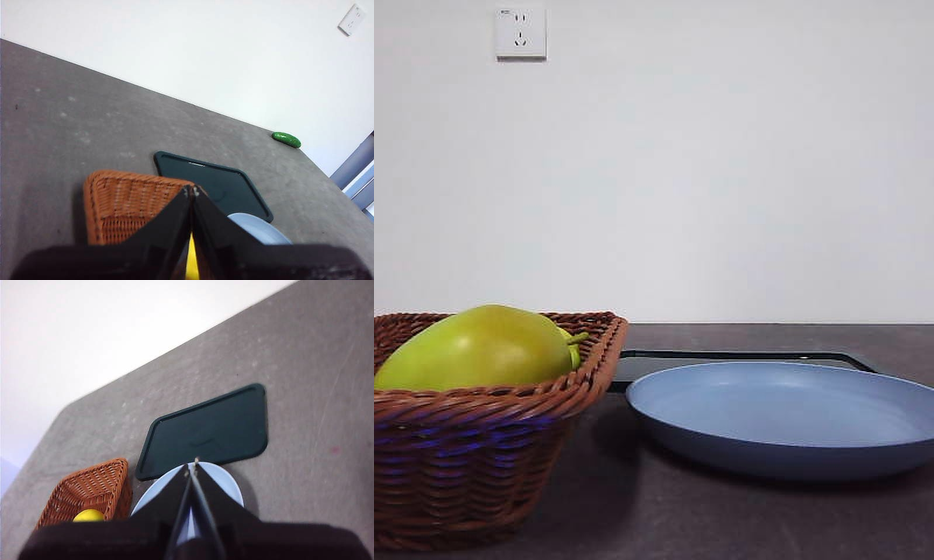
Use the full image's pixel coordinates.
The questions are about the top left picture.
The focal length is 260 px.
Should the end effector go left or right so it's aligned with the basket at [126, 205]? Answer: left
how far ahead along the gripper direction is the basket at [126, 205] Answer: about 0.209 m
